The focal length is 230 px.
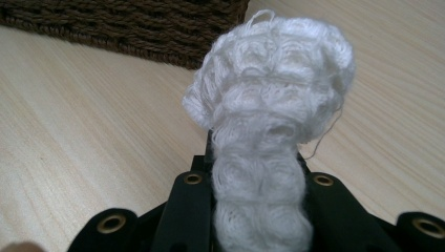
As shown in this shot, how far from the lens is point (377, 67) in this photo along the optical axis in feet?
0.71

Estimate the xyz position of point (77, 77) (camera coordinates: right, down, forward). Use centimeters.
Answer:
(-10.7, -3.6, 16.9)

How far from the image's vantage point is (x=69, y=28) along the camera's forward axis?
0.17m

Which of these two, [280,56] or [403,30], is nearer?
[280,56]

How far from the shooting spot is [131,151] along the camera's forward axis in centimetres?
14.6

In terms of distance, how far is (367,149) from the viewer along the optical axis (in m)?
0.17

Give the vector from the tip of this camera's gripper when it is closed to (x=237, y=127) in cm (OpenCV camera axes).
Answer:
(-0.4, -0.6, -3.9)

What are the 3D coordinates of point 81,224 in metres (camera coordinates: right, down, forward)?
(-0.077, 0.053, 0.123)

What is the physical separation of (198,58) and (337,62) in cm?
12.3

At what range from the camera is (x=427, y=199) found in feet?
0.51

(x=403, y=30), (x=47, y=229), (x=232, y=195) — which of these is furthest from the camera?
(x=403, y=30)

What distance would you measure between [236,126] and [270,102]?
0.043 feet

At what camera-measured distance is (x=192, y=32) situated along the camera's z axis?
165 millimetres

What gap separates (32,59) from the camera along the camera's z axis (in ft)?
0.56

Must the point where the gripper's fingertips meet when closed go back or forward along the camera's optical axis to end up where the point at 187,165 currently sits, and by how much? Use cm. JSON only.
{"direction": "forward", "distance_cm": 3.4}

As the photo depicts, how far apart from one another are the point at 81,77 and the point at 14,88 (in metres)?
0.04

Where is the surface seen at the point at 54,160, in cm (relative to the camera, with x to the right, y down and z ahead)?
(-10.2, 2.1, 13.7)

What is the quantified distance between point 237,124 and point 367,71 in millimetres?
197

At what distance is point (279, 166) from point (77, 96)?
0.15 meters

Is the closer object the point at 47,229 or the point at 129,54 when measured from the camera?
the point at 47,229

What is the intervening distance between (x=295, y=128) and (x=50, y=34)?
0.682 feet

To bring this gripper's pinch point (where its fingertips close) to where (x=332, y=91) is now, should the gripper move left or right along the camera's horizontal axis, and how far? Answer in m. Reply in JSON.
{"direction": "right", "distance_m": 0.028}

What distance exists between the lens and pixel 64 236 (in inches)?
4.70

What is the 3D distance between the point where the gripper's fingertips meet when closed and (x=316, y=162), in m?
0.08

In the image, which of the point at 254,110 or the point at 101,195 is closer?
the point at 254,110

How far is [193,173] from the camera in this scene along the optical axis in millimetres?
78

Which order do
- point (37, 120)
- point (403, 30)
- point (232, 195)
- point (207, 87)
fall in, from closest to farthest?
point (232, 195), point (207, 87), point (37, 120), point (403, 30)
